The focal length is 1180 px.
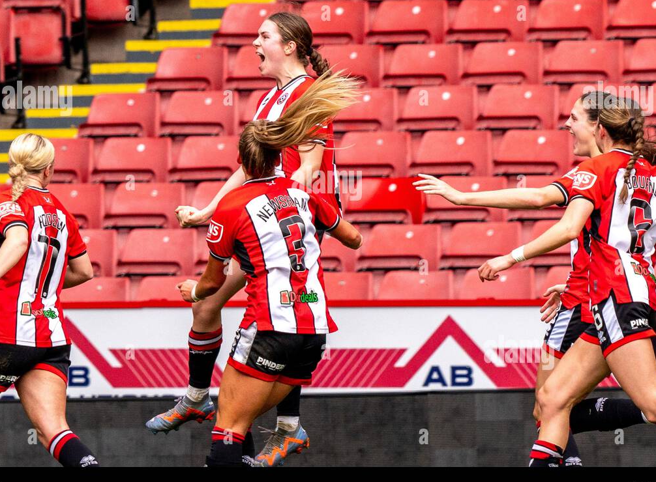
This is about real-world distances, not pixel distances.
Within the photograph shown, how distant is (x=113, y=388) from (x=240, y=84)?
13.9 ft

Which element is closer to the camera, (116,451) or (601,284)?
(601,284)

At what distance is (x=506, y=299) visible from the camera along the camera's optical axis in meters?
7.36

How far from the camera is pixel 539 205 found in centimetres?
529

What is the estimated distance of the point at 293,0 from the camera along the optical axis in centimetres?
1160

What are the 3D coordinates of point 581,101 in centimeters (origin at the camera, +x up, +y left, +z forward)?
(67, -122, 566)

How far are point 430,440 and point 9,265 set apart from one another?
2627 millimetres

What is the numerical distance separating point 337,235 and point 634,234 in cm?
135

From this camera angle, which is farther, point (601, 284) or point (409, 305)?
point (409, 305)

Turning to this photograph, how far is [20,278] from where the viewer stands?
18.0 feet

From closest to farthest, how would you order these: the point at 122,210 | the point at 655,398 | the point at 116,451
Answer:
1. the point at 655,398
2. the point at 116,451
3. the point at 122,210

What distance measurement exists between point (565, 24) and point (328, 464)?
5.84m

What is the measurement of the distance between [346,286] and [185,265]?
1.44 metres

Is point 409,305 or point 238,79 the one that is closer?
point 409,305

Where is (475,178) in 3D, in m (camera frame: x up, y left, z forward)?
(0.50, -1.17, 9.38)

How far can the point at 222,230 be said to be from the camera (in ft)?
16.3

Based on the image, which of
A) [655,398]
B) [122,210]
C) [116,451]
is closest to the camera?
[655,398]

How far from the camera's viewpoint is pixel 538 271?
9.10 metres

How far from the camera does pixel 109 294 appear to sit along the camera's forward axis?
9073mm

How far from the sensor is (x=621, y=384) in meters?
5.22

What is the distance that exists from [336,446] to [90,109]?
5344 millimetres

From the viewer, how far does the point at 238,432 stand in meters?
5.06

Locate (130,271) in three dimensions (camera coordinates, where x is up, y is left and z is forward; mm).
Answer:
(-248, 1585, 9428)
